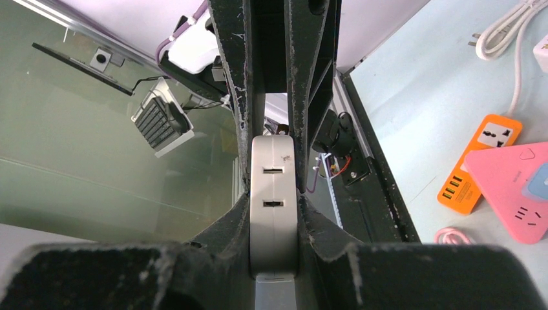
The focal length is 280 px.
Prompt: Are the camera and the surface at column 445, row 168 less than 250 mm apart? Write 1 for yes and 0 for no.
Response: 0

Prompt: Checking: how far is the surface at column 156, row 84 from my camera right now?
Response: Approx. 860 mm.

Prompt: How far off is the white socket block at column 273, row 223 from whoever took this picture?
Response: Approx. 98 mm.

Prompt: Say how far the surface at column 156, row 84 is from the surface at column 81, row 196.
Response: Approx. 1096 mm.

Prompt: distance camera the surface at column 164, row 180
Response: Approx. 1688 mm.

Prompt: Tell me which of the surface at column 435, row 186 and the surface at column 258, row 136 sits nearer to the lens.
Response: The surface at column 258, row 136.

